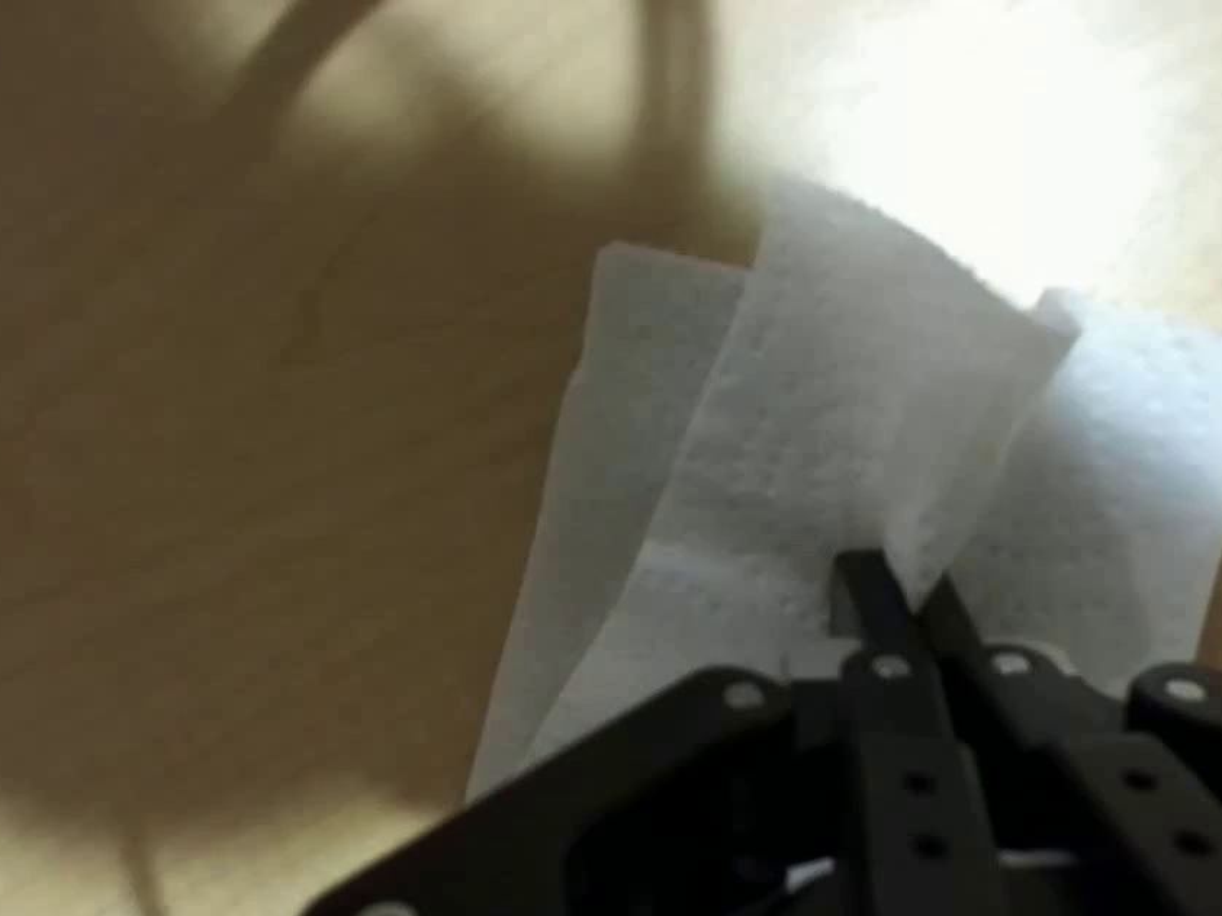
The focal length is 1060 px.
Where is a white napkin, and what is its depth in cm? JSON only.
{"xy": [823, 404], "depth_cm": 17.5}
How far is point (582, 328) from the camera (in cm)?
18.8
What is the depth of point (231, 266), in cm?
20.0
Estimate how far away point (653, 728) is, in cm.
11.4
